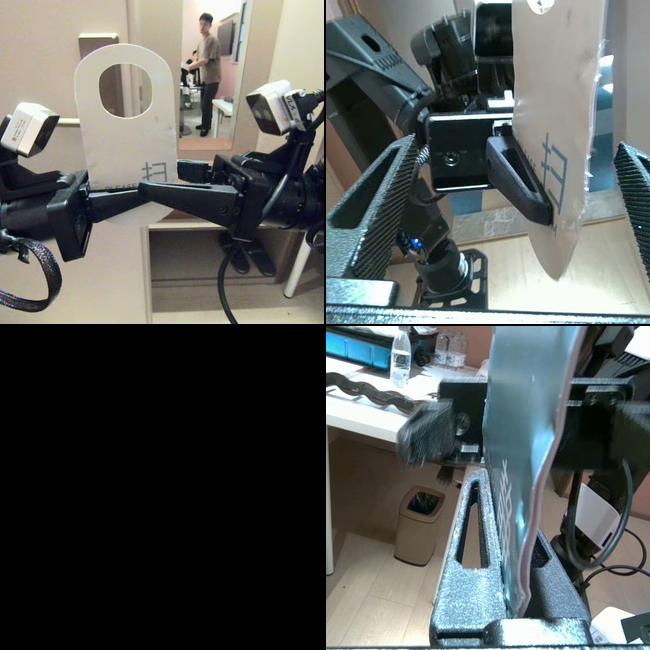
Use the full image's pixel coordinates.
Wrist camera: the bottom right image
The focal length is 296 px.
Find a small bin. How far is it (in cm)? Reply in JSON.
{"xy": [420, 523], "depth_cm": 119.9}
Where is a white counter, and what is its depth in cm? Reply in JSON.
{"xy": [354, 415], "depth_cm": 79.4}
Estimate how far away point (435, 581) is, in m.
1.300
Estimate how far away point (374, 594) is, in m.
1.177
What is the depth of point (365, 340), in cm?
107.8
